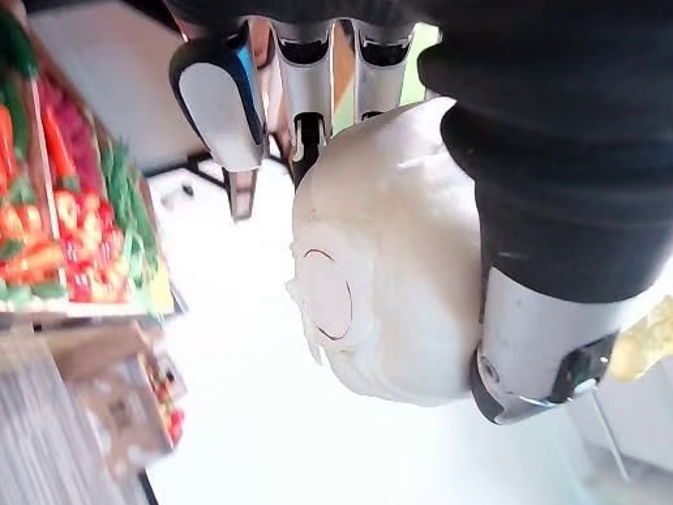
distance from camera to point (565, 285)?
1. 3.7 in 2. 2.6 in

2

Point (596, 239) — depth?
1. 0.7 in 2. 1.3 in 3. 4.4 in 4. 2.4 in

4

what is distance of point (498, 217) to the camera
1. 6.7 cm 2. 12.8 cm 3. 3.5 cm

1

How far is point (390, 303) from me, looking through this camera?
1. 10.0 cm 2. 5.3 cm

1

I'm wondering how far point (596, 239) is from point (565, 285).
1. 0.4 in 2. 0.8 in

1

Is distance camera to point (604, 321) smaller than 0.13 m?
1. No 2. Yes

2

